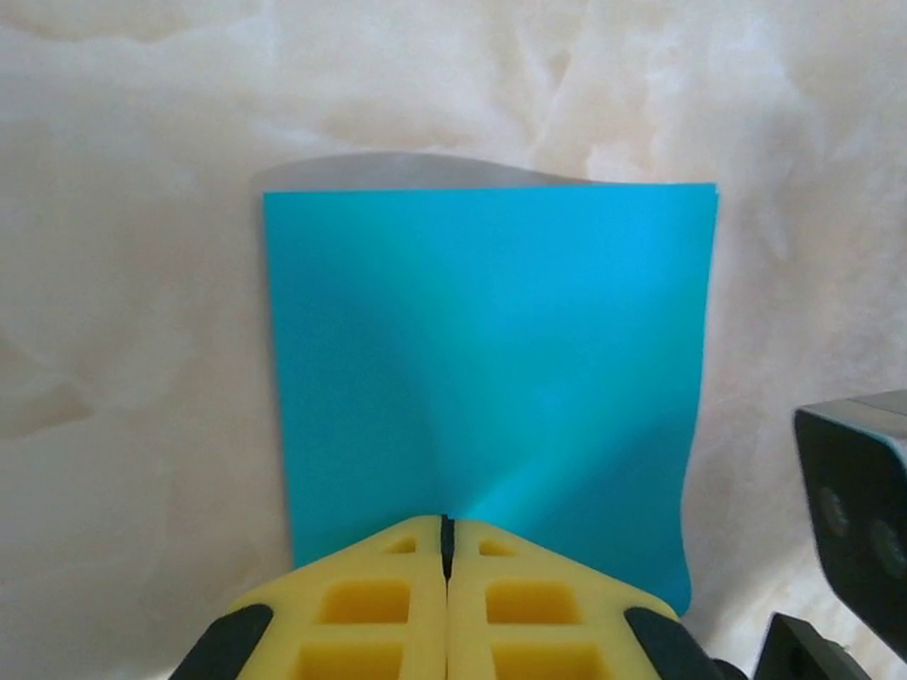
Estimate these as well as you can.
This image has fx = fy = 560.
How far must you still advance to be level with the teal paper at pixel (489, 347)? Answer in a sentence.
The teal paper at pixel (489, 347) lies ahead of the gripper tips, along the gripper axis, by 2.0 cm.
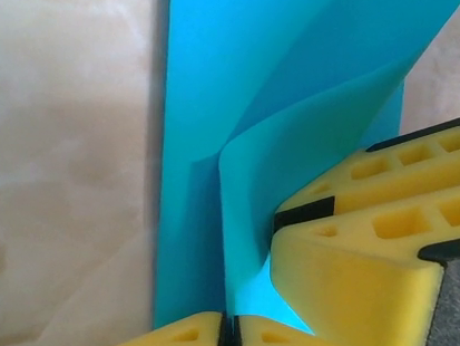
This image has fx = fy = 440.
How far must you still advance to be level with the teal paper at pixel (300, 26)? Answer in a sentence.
The teal paper at pixel (300, 26) lies ahead of the gripper tips, along the gripper axis, by 4.5 cm.
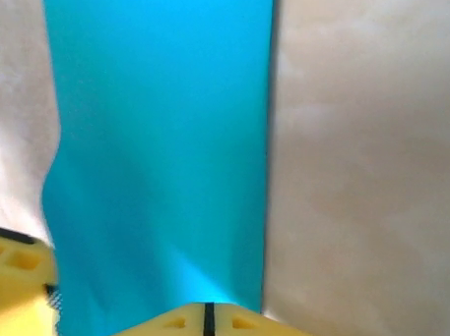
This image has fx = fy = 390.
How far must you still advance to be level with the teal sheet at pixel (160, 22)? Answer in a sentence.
The teal sheet at pixel (160, 22) lies ahead of the gripper tips, along the gripper axis, by 3.3 cm.
